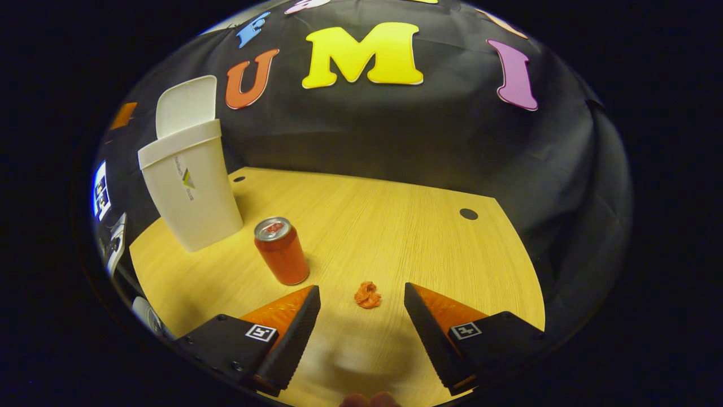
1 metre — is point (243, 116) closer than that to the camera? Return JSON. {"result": true}
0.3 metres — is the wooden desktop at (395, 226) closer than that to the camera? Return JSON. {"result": false}
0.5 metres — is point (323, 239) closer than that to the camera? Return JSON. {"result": true}
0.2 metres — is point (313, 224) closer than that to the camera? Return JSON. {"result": false}
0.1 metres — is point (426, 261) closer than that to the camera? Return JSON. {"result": false}
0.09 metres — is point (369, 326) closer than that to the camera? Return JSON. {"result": false}
